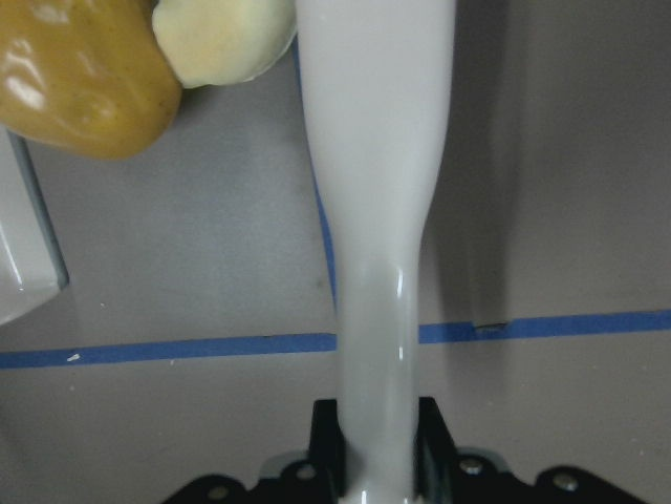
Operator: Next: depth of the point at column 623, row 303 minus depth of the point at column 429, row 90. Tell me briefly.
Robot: The point at column 623, row 303 is farther by 81 mm.
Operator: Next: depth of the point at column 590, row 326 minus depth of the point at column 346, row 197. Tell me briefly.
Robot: The point at column 590, row 326 is farther by 80 mm.
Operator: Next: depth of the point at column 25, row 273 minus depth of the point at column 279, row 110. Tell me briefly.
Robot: The point at column 25, row 273 is farther by 38 mm.
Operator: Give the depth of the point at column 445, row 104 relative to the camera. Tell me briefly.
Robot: Approximately 122 mm.
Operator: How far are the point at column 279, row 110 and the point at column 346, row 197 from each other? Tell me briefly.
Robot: They're about 75 mm apart.
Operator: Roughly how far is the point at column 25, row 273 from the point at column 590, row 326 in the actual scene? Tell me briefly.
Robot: ~251 mm
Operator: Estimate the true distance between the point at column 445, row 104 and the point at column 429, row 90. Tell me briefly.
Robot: 7 mm or so.
